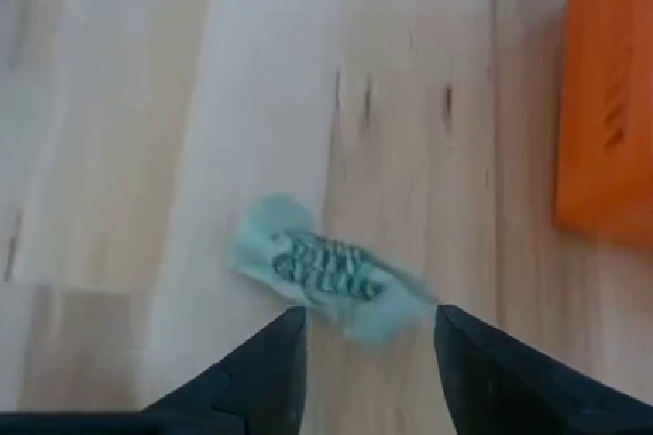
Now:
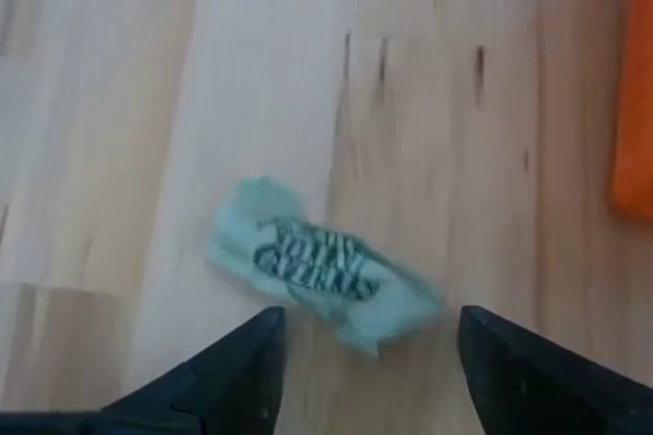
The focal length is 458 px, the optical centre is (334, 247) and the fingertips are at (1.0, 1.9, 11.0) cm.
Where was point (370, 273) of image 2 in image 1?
[375, 278]
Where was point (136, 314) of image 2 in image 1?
[151, 312]
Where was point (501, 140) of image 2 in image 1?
[467, 162]
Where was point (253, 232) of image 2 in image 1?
[270, 243]
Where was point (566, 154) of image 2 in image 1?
[518, 173]
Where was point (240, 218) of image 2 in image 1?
[259, 231]
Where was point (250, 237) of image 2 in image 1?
[268, 248]
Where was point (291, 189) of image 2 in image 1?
[302, 207]
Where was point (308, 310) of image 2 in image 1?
[318, 310]
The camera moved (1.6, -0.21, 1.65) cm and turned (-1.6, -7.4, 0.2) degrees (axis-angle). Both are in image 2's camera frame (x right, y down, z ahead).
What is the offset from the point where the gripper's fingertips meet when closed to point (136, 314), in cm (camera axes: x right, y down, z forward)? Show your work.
Match in image 1: (151, 312)
Lens distortion: small
Corrected for the turn = (151, 312) rotated by (1.6, 7.4, -0.2) degrees = (217, 297)
Shift in x = 217 - 136 = 81 px
Pixels from centre = 217 - 334 = -117 px
Depth = (focal length * move right - pixels from centre * move ahead) / shift = (458 * 1.6 - (-117) * 1.65) / 81 = (732.8 - (-193.05)) / 81 = 925.85 / 81 = 11.4 cm
Right of the camera = (x - centre x) * depth / focal length = (136 - 334) * 11.4 / 458 = -4.9 cm
Down from the camera = (y - centre y) * depth / focal length = (314 - 247) * 11.4 / 458 = 1.7 cm
From the fingertips = (right, down, depth) - fingertips = (-4.9, 1.7, 11.4) - (1.0, 1.9, 11.0) = (-5.9, -0.2, 0.4) cm
Between the fingers? no
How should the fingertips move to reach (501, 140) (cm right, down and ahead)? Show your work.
Match in image 1: (467, 162)
Lens distortion: small
Corrected for the turn = (467, 162) rotated by (1.6, 7.4, -0.2) degrees = (535, 144)
Shift in x = 535 - 501 = 34 px
Pixels from centre = 535 - 334 = 201 px
Depth = (focal length * move right - pixels from centre * move ahead) / shift = (458 * 1.6 - 201 * 1.65) / 34 = (732.8 - 331.65) / 34 = 401.15 / 34 = 11.8 cm
Right of the camera = (x - centre x) * depth / focal length = (501 - 334) * 11.8 / 458 = 4.3 cm
Down from the camera = (y - centre y) * depth / focal length = (140 - 247) * 11.8 / 458 = -2.8 cm
From the fingertips = (right, down, depth) - fingertips = (4.3, -2.8, 11.8) - (1.0, 1.9, 11.0) = (3.3, -4.7, 0.8) cm
Between the fingers? no
